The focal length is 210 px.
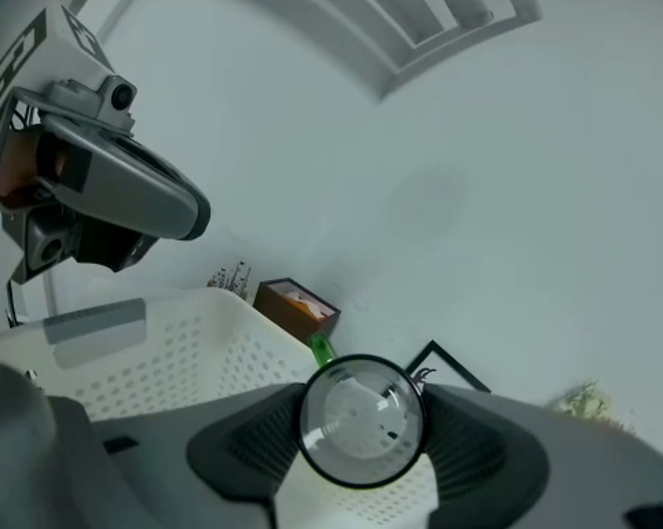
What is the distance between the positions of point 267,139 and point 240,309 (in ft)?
1.816

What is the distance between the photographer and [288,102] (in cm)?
55.4

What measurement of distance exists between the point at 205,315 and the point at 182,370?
6.9 centimetres

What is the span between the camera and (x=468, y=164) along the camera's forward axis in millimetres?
358

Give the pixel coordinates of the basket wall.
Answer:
[154, 348]

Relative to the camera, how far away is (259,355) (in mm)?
197

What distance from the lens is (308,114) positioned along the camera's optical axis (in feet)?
1.942

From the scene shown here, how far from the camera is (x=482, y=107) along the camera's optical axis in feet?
1.140

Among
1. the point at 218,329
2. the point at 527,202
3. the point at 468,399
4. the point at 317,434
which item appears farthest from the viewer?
the point at 527,202

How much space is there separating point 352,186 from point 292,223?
222 millimetres

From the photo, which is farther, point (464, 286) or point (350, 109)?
point (350, 109)

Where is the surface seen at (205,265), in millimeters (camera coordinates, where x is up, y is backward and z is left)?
(1, -555, 354)

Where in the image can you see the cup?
(362,421)

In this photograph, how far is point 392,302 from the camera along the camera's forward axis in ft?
1.431

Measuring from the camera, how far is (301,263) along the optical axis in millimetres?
711

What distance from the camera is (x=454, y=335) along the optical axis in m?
0.307

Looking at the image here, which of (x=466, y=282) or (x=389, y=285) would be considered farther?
(x=389, y=285)

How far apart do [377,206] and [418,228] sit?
149 millimetres

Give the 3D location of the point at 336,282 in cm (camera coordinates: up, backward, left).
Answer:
(-5.0, -57.9, -1.3)
